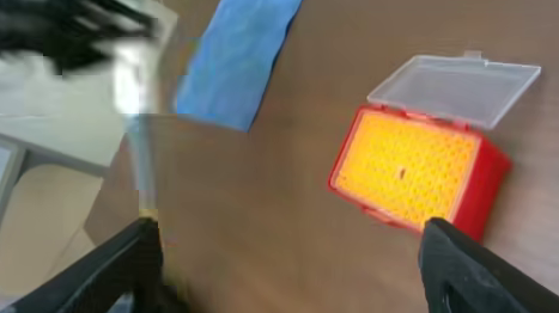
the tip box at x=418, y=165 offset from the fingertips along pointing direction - 0.17 m.
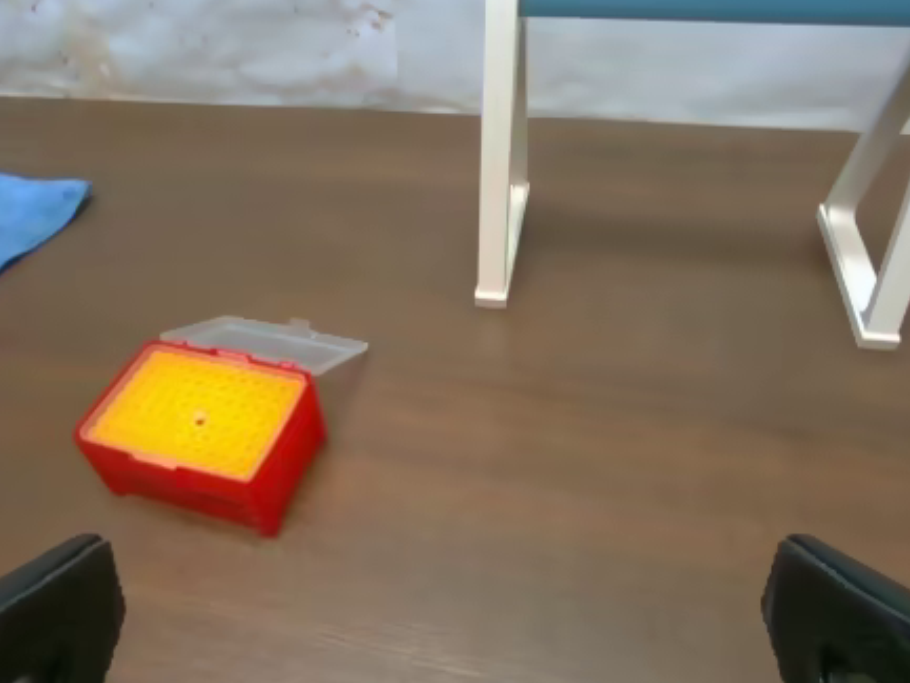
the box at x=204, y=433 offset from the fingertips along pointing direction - 0.25 m.
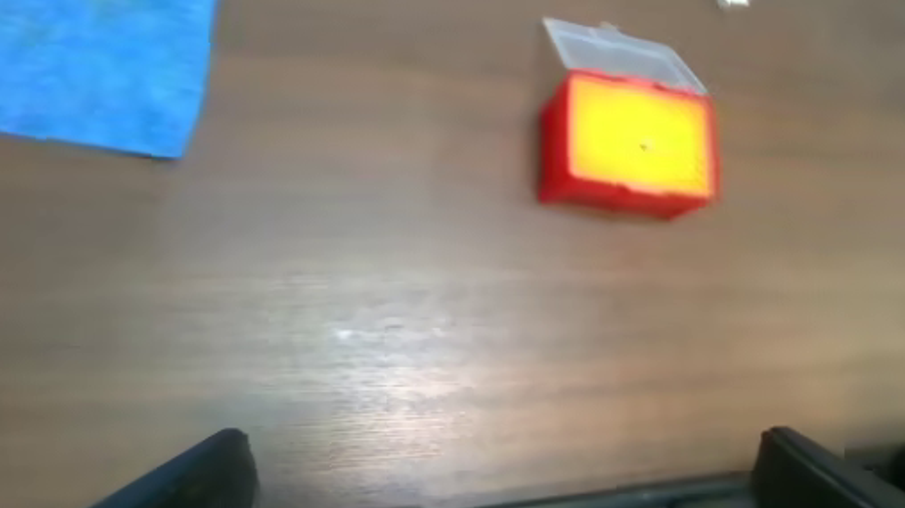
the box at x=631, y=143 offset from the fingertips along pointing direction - 0.35 m.
